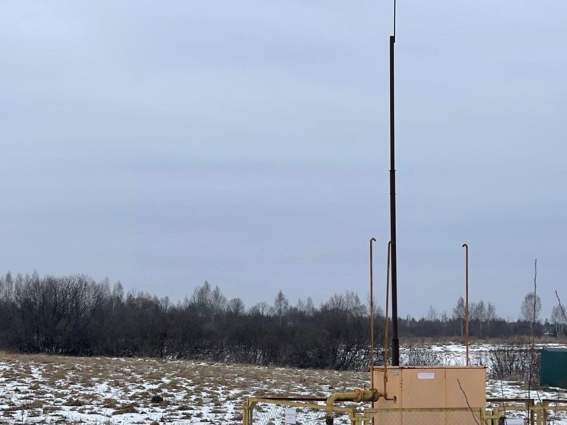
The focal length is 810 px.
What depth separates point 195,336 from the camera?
55073 mm

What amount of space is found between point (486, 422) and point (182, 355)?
4605cm

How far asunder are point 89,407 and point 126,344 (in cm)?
3738

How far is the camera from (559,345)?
45605mm

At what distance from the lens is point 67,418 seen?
1622cm

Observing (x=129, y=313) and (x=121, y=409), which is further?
(x=129, y=313)

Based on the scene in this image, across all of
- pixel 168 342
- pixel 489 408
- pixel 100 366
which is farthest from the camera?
pixel 168 342

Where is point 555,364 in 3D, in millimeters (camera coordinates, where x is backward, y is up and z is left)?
(-28956, -5382, -9634)

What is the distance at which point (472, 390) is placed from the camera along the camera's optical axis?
10.0 m

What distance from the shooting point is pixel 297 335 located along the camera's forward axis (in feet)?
168

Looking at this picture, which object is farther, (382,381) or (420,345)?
(420,345)

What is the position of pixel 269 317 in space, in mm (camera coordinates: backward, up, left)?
(-63943, -8275, 1066)

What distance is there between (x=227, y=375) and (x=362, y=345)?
68.2 feet

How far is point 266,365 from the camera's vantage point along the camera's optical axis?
46.8m

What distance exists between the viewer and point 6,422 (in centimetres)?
1554

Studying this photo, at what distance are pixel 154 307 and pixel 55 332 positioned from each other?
30.2ft

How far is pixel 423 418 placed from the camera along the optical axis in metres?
9.79

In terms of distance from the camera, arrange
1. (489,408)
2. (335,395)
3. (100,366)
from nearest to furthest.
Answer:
1. (335,395)
2. (489,408)
3. (100,366)

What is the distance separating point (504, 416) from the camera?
27.3 ft

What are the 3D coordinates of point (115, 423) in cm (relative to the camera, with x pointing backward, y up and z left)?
(-1572, -409, 325)

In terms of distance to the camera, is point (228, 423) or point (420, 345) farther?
point (420, 345)

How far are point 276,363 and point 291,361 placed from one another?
97cm

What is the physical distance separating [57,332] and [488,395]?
123 ft
